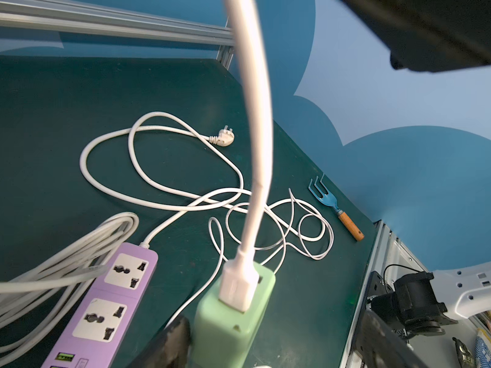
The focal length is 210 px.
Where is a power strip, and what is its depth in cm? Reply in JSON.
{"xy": [111, 305], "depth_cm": 21.7}
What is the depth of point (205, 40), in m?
0.505
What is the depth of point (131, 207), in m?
0.299
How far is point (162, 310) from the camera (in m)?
0.262
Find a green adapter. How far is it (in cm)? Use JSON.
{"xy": [226, 321], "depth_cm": 7.7}
